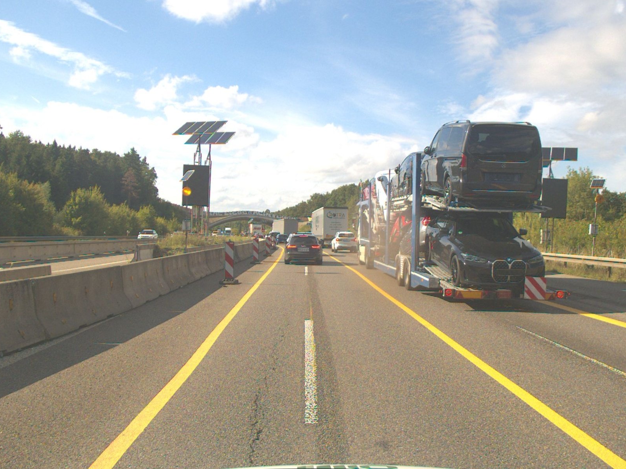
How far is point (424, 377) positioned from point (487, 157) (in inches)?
289

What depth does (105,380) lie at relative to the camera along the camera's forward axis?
21.1 ft

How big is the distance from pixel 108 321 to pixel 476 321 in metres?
6.36

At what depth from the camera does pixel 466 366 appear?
7.26m

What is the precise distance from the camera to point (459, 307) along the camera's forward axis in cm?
1339

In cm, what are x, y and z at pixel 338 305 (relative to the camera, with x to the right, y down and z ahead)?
(54, 143, 1332)

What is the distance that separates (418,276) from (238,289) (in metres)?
4.73

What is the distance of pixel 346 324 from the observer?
10.6m

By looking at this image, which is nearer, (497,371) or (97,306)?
(497,371)

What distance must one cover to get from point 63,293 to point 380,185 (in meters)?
18.2

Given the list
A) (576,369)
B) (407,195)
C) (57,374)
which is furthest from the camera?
(407,195)

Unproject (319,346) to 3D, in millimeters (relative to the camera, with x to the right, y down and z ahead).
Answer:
(84, 1440, 8508)

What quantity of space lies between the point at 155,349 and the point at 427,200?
30.8 feet

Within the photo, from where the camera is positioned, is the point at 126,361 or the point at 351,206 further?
the point at 351,206

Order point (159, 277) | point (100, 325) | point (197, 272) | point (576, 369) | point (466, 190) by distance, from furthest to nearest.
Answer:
point (197, 272)
point (159, 277)
point (466, 190)
point (100, 325)
point (576, 369)

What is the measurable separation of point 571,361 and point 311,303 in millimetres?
6788

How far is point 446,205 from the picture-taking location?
43.6 ft

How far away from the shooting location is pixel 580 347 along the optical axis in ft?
28.6

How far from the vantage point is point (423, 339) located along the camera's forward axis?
30.0 feet

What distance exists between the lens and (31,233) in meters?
60.0

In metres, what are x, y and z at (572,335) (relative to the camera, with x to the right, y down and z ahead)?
(4.00, 1.49, 9.75)

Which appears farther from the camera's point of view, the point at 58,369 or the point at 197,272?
the point at 197,272

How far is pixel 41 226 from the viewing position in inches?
2436
